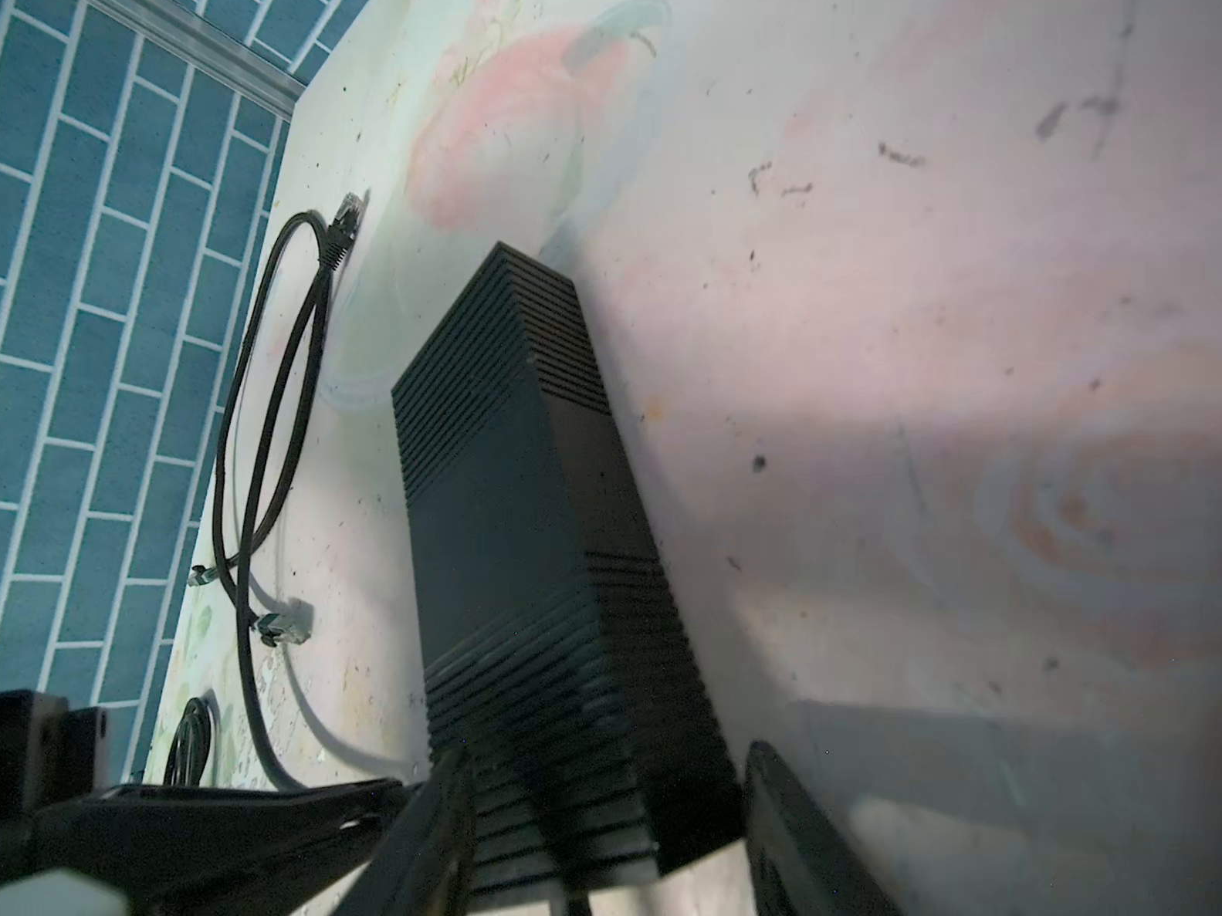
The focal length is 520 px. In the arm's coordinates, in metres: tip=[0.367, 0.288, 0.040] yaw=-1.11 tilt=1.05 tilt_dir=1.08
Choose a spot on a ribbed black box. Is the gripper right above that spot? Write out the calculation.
Ribbed black box: pixel (559, 667)
Where the gripper would land: (594, 772)
Gap right in the picture ≈ -0.008 m
Gap up in the picture ≈ 0.016 m
Picture right, in the arm's axes = (cos(yaw), sin(yaw)) = (cos(-1.11), sin(-1.11)) = (0.445, -0.896)
Picture up, in the arm's axes = (-sin(yaw), cos(yaw)) = (0.896, 0.445)
Move = gap right · picture right + gap up · picture up = -0.008 · (0.445, -0.896) + 0.016 · (0.896, 0.445) = (0.011, 0.014) m
Goal = tip + move = (0.367, 0.288) + (0.011, 0.014) = (0.378, 0.302) m
Length of the move = √(0.011² + 0.014²) = 0.018 m
Lined up (within 0.02 m)? 0.018 < 0.02, so yes
